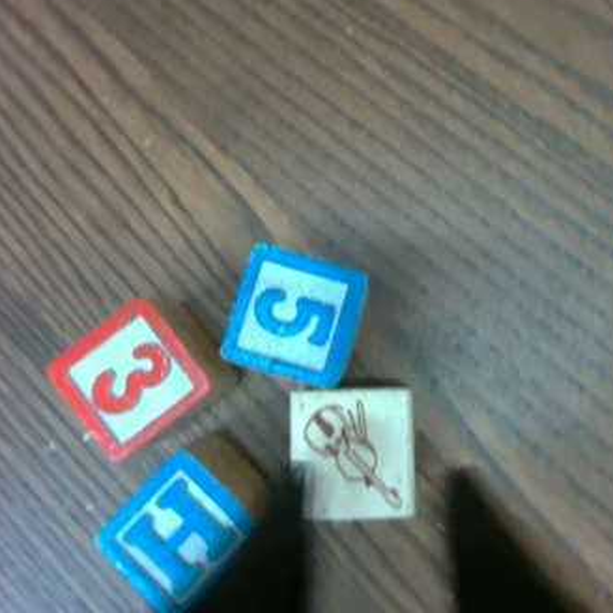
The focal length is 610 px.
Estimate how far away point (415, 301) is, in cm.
18.0
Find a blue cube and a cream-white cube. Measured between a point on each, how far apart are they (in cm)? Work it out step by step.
Blue cube: pixel (301, 294), depth: about 14.9 cm
Cream-white cube: pixel (352, 423), depth: about 14.5 cm
Difference in the image plane: about 3.3 cm
Depth difference = 14.9 - 14.5 = 0.4 cm
Straight-line distance = sqrt(difference in the image plane^2 + depth difference^2) = sqrt(3.3^2 + 0.4^2) = 3.3 cm
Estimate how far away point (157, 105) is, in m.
0.184
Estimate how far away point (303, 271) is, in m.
0.150
